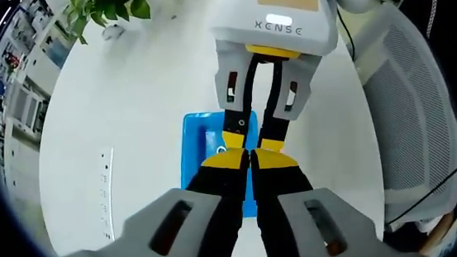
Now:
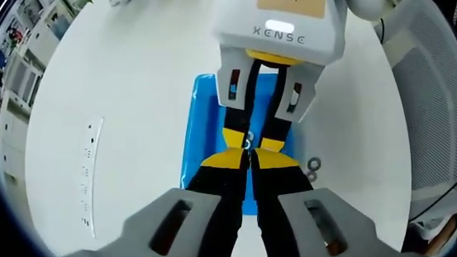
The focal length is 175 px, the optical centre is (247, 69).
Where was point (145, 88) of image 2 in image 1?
[145, 122]
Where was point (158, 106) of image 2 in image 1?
[157, 137]
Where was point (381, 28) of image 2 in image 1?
[351, 47]
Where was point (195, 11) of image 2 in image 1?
[180, 47]
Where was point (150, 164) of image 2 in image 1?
[157, 184]
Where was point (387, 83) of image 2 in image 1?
[358, 101]
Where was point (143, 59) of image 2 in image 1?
[139, 95]
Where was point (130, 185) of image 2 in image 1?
[142, 202]
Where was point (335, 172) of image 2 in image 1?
hidden
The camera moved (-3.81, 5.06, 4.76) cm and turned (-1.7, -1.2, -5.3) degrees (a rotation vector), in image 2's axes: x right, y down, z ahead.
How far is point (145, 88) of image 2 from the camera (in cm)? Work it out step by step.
In image 1: (145, 122)
Lens distortion: too large to triangulate
Depth ≈ 28.2 cm
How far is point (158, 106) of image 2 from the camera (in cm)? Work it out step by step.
In image 1: (157, 137)
Lens distortion: too large to triangulate
Depth ≈ 26.1 cm
